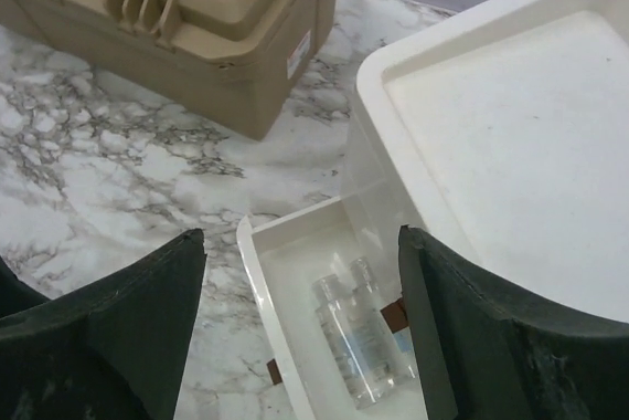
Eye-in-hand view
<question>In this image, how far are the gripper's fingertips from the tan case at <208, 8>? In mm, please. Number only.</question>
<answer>243</answer>
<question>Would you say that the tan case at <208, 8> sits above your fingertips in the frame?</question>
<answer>yes</answer>
